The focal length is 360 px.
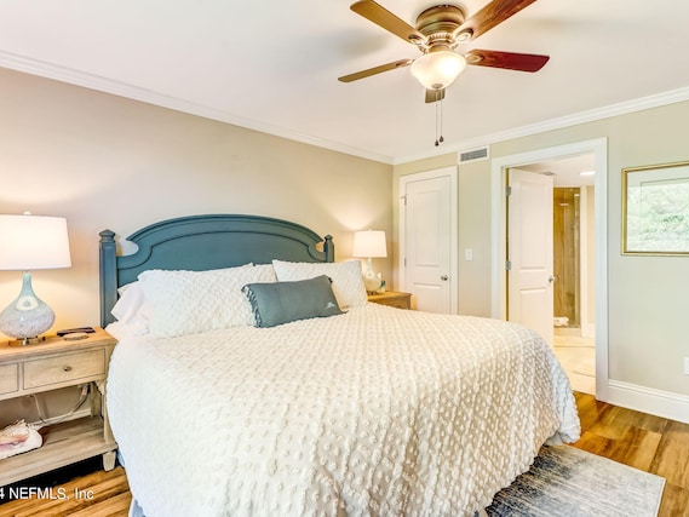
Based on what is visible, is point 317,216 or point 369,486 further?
point 317,216

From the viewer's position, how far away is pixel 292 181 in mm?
3424

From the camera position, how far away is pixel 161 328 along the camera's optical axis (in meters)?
1.98

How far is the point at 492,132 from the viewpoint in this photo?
3419 millimetres

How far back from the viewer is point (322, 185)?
3684 millimetres

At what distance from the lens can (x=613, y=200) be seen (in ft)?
9.31

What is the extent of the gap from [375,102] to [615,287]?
2386 millimetres

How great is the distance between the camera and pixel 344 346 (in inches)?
67.3

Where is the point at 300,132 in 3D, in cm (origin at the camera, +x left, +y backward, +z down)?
(41, -339, -118)

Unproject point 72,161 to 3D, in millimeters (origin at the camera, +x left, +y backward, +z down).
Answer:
(1715, -2291, -611)

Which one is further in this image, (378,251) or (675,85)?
(378,251)

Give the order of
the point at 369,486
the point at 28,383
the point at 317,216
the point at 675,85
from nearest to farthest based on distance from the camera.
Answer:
the point at 369,486 → the point at 28,383 → the point at 675,85 → the point at 317,216

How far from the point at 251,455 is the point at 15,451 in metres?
1.75

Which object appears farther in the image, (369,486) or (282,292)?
(282,292)

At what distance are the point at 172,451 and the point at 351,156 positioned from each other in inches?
132

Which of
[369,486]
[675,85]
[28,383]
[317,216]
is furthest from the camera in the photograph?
[317,216]

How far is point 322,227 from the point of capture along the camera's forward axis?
12.1 ft

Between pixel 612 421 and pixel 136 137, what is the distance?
3.94 m

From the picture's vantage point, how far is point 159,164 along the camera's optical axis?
8.66ft

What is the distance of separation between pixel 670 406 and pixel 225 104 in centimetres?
399

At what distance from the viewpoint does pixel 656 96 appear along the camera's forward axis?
2595 millimetres

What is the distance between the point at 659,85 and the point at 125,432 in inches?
149

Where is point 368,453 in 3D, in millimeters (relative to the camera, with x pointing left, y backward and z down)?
(-74, -1090, 588)
